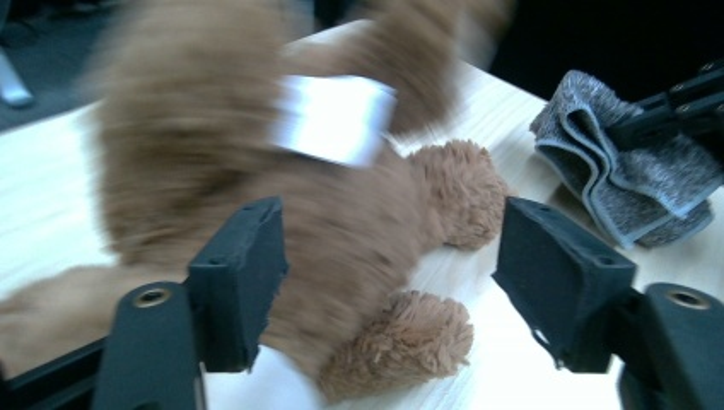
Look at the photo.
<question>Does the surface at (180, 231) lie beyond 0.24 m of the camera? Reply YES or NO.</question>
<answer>NO.</answer>
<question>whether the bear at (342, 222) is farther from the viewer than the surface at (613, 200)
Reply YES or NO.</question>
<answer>NO.</answer>
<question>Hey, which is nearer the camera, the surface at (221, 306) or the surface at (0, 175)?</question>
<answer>surface at (221, 306)</answer>
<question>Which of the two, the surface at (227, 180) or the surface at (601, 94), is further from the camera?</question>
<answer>surface at (601, 94)</answer>
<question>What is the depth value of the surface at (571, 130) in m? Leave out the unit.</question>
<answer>0.276</answer>
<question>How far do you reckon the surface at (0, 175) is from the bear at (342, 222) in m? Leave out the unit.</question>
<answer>0.280</answer>
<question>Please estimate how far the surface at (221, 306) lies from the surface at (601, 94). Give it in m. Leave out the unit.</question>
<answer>0.314</answer>
